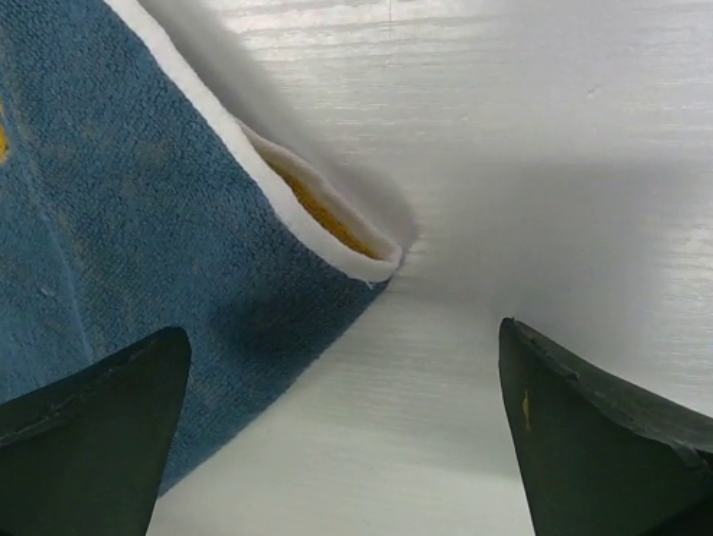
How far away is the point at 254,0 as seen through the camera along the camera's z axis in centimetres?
14.1

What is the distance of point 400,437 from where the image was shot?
0.592 feet

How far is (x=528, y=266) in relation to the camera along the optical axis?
0.146 m

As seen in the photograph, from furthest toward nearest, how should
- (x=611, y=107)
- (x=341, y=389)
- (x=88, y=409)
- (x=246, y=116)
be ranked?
(x=341, y=389), (x=246, y=116), (x=611, y=107), (x=88, y=409)

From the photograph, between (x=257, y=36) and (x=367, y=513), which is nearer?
(x=257, y=36)

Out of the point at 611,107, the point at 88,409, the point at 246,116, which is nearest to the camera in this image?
the point at 88,409

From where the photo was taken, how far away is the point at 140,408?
0.385ft

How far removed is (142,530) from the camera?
11.9cm

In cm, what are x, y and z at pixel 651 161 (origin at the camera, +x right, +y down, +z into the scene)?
(6.7, -2.4, 12.7)

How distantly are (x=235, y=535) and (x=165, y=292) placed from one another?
0.113 metres

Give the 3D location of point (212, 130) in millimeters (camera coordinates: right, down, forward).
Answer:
(-37, -35, 146)

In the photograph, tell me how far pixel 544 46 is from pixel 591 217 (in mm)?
41

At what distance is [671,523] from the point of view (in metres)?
0.067

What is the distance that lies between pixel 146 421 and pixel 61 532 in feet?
0.111

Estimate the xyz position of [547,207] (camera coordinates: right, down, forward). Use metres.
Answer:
(0.047, -0.015, 0.138)

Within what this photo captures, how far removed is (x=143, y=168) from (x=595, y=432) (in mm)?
130

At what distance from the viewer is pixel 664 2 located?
11.5cm

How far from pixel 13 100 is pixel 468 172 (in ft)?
0.426

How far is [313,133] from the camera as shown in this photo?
0.150 m

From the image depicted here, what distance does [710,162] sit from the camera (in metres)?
0.123

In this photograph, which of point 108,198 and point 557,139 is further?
point 108,198

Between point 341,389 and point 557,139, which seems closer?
point 557,139
